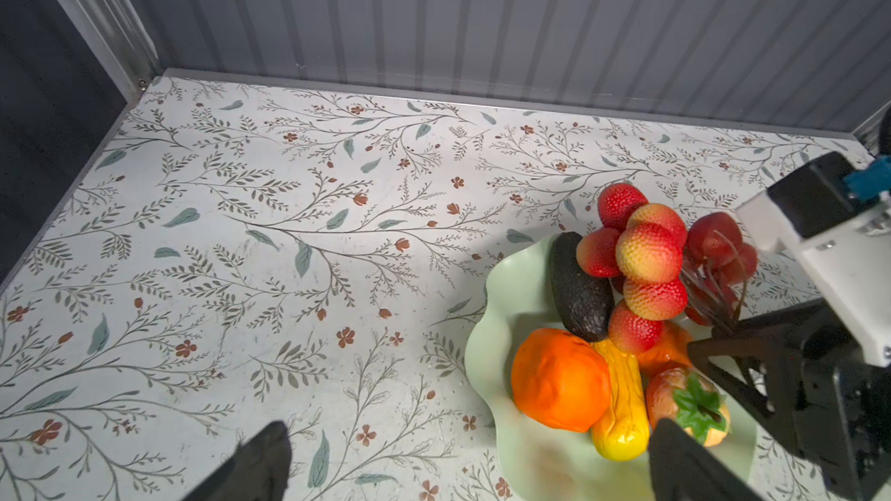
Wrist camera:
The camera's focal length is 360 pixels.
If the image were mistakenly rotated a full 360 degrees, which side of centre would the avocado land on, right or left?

Right.

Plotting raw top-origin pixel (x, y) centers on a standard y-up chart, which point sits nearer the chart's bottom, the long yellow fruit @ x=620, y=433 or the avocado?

The avocado.

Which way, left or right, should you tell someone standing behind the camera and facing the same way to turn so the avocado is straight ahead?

Right.

